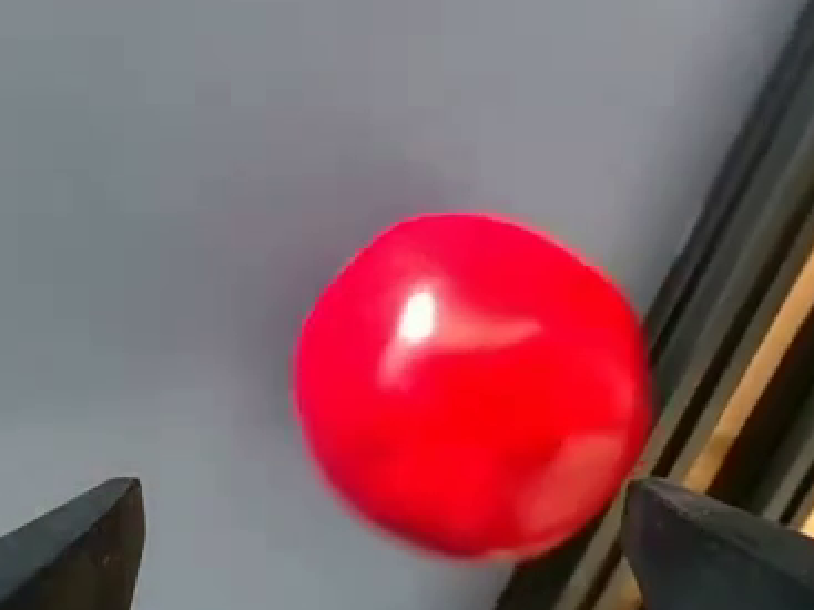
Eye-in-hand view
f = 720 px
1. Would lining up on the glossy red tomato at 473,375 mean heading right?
yes
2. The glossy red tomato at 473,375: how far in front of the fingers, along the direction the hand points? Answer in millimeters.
Still 27 millimeters.
